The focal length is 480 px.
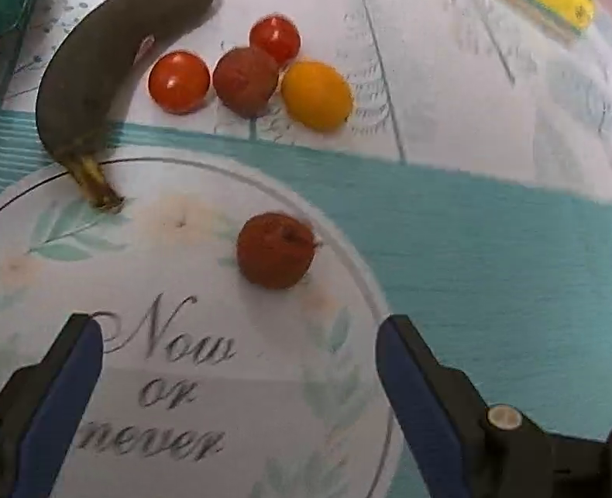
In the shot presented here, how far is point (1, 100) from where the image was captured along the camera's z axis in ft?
0.61

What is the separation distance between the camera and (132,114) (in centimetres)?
20.6

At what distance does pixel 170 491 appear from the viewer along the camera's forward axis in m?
0.15

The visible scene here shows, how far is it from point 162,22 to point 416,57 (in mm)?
165

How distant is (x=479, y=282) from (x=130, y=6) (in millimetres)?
221

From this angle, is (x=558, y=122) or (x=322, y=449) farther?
(x=558, y=122)

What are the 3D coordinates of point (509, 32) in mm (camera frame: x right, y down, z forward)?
(178, -174, 345)

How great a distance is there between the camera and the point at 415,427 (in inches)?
3.70

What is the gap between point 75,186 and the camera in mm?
184

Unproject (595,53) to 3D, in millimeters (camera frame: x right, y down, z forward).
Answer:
(310, -188, 396)

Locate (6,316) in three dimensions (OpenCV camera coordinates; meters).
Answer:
(-0.113, 0.029, 0.155)

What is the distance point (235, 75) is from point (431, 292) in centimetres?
13.6

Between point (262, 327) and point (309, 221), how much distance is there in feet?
0.18

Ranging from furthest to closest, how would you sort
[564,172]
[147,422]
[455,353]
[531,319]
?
1. [564,172]
2. [531,319]
3. [455,353]
4. [147,422]

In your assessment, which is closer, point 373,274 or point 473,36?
point 373,274

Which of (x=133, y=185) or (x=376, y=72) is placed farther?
(x=376, y=72)

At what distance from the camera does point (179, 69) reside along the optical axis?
19.6cm

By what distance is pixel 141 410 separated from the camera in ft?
0.53

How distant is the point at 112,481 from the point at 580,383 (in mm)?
237

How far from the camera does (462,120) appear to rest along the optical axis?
0.901ft

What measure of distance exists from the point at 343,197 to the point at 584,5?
324 millimetres

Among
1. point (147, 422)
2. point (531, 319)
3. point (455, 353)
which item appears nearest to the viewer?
point (147, 422)

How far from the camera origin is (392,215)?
0.751 ft
